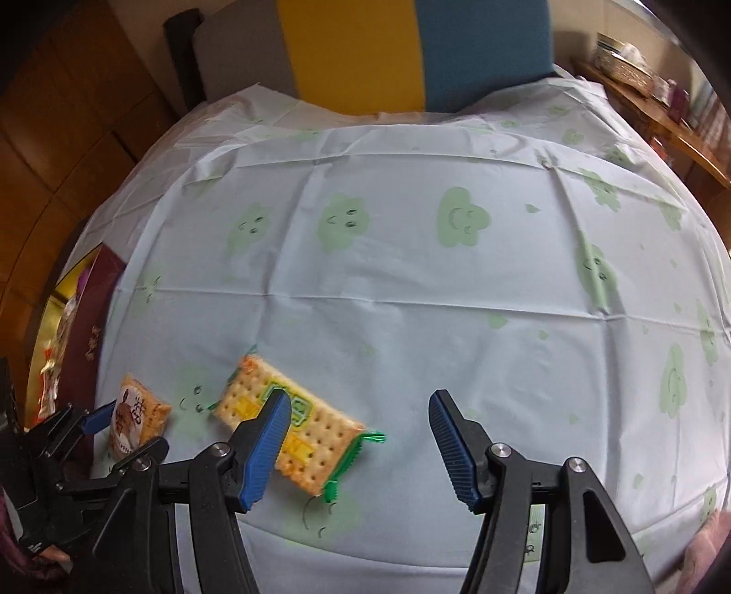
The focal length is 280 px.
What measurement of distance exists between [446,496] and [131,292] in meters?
0.378

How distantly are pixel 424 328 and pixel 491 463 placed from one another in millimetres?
114

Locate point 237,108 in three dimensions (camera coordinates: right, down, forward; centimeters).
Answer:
(-31.2, -54.4, 52.1)

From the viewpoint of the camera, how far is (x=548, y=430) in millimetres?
132

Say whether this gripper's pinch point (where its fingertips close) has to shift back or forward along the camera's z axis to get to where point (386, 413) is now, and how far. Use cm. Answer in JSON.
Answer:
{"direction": "forward", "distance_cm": 2.9}

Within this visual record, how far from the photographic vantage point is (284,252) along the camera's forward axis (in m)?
0.224

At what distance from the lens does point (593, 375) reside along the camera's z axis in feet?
0.449

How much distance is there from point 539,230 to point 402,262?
12.1cm

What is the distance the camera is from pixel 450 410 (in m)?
0.097

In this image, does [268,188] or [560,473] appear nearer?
[560,473]

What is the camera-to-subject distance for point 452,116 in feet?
1.903

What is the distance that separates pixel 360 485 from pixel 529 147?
35.7 centimetres

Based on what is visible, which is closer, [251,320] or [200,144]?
[251,320]

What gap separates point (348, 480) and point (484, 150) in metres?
0.320

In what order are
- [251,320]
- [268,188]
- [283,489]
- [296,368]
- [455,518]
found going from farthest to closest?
[268,188]
[251,320]
[296,368]
[283,489]
[455,518]

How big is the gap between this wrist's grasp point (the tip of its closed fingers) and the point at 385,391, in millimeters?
39

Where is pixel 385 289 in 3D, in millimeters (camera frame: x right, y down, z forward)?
(18, -20, 193)

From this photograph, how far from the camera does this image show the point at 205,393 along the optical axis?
0.600 ft

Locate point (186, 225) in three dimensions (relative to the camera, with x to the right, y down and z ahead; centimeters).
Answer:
(-20.2, -11.1, 27.2)

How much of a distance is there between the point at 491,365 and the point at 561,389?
53 millimetres

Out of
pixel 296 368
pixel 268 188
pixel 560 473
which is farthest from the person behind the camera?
pixel 268 188

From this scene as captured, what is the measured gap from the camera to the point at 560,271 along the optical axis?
171mm

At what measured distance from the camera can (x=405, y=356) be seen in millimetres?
171

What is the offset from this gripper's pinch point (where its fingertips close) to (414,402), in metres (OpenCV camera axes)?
(0.031, 0.012, 0.029)

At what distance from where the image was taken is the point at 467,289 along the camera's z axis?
0.182 metres

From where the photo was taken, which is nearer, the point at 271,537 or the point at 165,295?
the point at 271,537

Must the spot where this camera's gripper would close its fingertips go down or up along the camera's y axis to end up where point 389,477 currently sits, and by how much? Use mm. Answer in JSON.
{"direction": "down", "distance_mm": 54}
